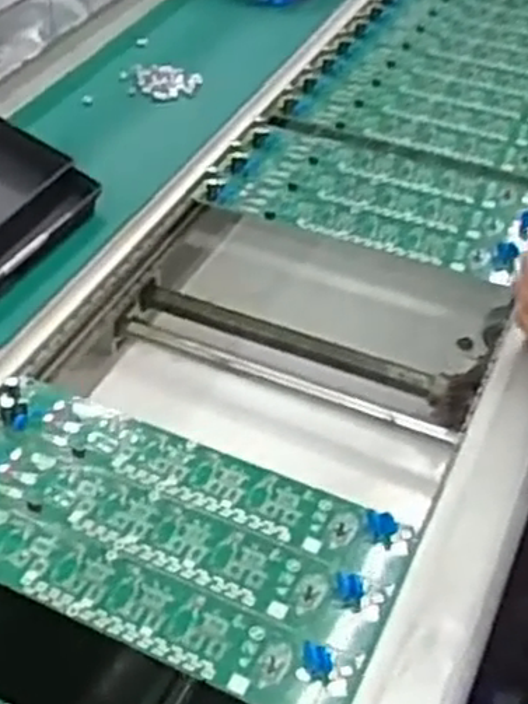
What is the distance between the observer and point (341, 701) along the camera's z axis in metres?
0.469

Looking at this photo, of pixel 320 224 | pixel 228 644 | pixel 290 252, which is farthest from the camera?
pixel 290 252

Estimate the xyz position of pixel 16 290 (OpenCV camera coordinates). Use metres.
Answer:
(-0.185, -0.046, 0.690)

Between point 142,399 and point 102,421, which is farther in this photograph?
point 142,399

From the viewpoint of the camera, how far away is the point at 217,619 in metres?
0.504

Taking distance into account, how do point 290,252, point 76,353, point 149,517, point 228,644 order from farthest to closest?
point 290,252 > point 76,353 > point 149,517 > point 228,644

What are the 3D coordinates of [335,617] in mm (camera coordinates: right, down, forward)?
(38, 142, 507)

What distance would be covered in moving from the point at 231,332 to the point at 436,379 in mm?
174

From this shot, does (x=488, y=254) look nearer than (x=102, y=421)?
No

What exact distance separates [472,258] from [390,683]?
0.390 metres

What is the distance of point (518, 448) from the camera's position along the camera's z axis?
0.590m

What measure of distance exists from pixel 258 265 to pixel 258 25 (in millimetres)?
322

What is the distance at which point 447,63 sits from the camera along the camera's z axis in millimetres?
1032

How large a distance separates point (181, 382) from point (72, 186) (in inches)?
7.42

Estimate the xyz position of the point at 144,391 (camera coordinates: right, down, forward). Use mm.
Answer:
(-104, 34, 813)

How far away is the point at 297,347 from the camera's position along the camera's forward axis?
30.72 inches

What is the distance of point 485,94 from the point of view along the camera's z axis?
3.245ft

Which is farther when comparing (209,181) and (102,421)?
(209,181)

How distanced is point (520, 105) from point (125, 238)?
0.455 m

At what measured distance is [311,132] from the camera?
0.920 m

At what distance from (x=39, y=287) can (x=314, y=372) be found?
0.765 feet

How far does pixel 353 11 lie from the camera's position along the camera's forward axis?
1.096 metres

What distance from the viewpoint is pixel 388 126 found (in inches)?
36.42
